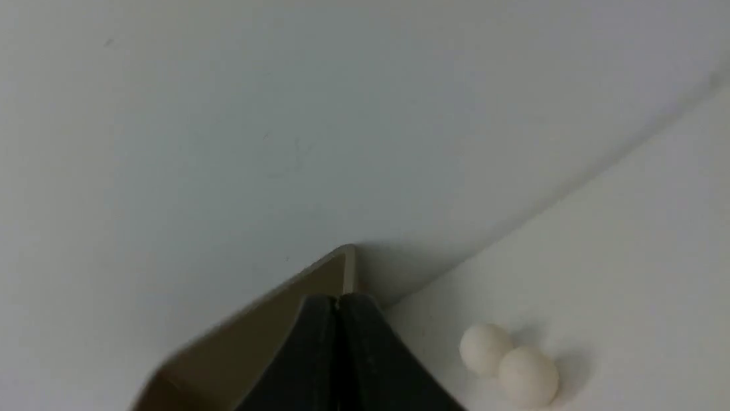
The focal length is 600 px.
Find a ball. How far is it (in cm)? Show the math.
Position in the image: (486, 342)
Edges: (470, 369), (497, 326)
Size in the image = sqrt((497 - 470)**2 + (369 - 326)**2) = 51 px
Real size ~ 4.1 cm
Depth = focal length * real size / size in the image = 600 * 4.1 / 51 = 48.2 cm
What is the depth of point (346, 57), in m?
0.55
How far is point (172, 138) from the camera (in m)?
0.59
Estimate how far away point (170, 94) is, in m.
0.57
